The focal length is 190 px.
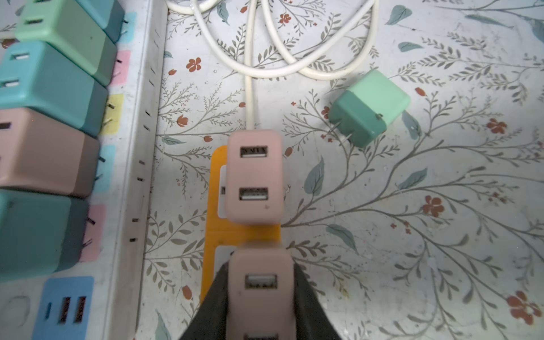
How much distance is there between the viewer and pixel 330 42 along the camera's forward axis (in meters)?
0.176

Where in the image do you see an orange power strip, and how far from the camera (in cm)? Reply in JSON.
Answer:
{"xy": [212, 235], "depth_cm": 11.5}

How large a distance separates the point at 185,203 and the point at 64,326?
0.306 feet

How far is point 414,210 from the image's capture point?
0.486ft

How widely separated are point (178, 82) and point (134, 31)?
0.169 feet

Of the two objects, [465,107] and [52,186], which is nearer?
[52,186]

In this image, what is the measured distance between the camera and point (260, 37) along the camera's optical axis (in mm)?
203

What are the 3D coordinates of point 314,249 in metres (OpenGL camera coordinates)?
(0.039, -0.059, -0.145)

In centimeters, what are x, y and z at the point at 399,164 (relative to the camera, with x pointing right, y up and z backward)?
(11.3, 0.2, -15.9)

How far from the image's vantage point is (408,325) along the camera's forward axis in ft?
0.424

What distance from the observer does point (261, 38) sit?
20.3cm

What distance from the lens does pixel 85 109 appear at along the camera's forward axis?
135 mm

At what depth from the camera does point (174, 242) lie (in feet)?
0.502

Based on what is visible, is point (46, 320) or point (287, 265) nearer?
point (287, 265)

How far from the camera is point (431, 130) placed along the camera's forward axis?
16.5 cm

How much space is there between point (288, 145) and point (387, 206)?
0.299 ft

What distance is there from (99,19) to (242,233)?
19.2 cm

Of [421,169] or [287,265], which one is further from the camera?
[421,169]
